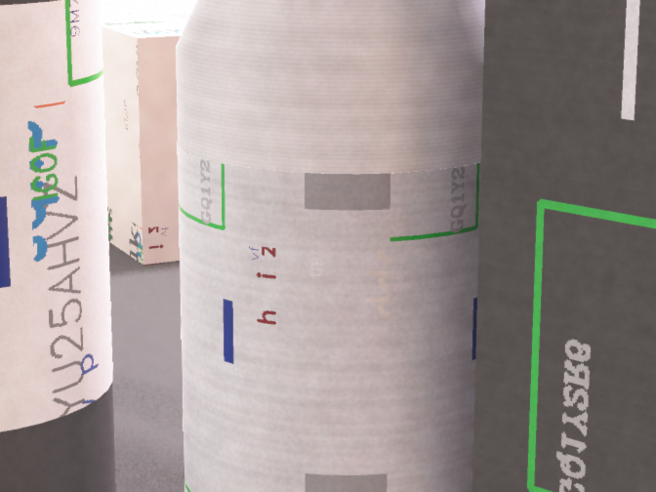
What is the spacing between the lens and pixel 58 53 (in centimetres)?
27.9

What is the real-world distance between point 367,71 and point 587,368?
5.4 cm

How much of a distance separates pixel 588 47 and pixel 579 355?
4.3 centimetres

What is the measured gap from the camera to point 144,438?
0.393 m

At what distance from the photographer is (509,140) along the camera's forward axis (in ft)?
0.728

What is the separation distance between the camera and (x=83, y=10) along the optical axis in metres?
0.284

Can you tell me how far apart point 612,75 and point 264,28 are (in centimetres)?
5.7

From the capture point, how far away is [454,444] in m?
0.256

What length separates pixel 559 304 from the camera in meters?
0.221

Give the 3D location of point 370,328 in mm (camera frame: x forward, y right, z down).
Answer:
(245, 7, 13)

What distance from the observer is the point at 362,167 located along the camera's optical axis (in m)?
0.239

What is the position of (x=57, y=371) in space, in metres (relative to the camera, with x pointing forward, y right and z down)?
(0.290, -0.049, 0.023)

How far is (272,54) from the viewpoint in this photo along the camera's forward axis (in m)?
0.238

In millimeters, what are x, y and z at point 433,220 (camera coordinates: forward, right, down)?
(244, 16, -4)

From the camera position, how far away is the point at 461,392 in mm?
255

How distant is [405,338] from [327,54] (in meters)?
0.046
